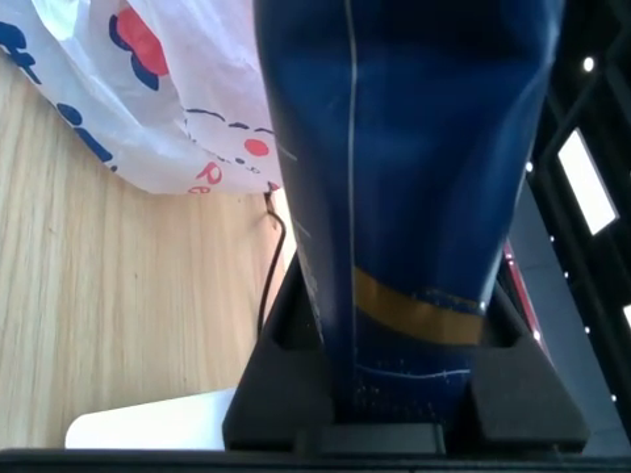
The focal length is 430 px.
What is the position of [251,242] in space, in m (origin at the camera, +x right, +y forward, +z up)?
(-0.059, 0.412, -0.006)

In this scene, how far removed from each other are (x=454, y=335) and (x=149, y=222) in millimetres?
197

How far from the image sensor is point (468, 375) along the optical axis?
0.07m

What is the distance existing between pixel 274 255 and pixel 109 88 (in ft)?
1.09

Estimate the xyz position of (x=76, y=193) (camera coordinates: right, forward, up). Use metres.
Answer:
(-0.093, 0.176, 0.017)

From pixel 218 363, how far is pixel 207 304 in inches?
1.46

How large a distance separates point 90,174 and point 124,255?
0.04 metres

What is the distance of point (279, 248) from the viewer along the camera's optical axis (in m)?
0.51

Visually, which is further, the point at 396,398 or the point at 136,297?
the point at 136,297

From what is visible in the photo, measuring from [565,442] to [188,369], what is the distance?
0.665 feet

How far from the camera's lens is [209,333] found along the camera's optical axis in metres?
0.27

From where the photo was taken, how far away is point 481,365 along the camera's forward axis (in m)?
0.07

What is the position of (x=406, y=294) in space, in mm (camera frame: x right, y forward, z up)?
(12, 57, -8)

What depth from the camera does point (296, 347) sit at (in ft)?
0.28

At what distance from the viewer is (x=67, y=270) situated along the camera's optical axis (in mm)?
163

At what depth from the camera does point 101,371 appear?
16.7cm

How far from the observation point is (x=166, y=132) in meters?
0.18

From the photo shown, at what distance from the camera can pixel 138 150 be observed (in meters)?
0.18

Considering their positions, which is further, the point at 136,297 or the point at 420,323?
the point at 136,297

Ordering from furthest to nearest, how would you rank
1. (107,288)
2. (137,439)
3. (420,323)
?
(107,288) > (137,439) > (420,323)

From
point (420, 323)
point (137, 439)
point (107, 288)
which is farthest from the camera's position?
point (107, 288)

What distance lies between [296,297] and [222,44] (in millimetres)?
110
